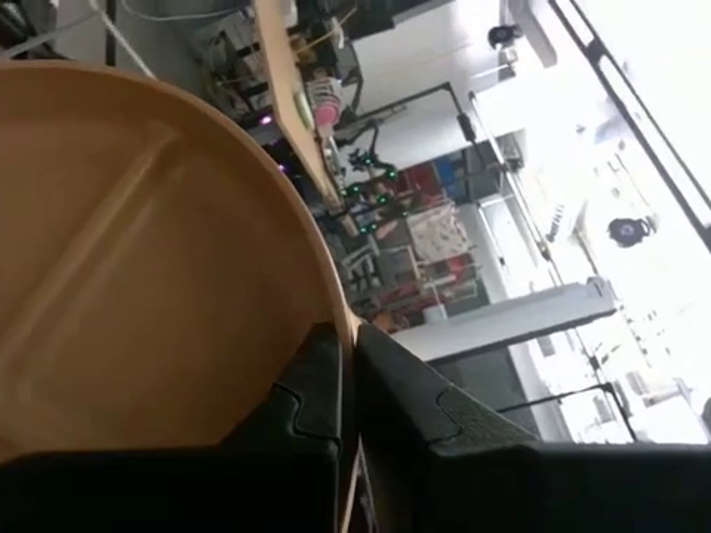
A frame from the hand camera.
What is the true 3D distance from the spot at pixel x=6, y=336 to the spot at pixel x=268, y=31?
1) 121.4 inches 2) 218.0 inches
1
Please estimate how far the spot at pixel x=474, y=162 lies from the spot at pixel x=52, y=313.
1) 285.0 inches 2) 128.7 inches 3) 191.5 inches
3
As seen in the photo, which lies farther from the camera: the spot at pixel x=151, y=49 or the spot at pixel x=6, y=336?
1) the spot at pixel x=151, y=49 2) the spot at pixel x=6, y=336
1
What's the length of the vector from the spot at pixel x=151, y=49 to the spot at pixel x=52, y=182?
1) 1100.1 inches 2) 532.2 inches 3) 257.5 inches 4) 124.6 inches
4
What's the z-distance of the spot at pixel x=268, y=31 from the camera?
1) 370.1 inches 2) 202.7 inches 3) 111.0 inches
3
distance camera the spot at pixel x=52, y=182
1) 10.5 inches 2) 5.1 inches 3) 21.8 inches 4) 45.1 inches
2
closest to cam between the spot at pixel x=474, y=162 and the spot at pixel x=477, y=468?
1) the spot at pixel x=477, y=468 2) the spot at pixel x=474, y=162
1
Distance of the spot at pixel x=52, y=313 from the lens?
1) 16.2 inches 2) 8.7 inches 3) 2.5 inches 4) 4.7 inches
4
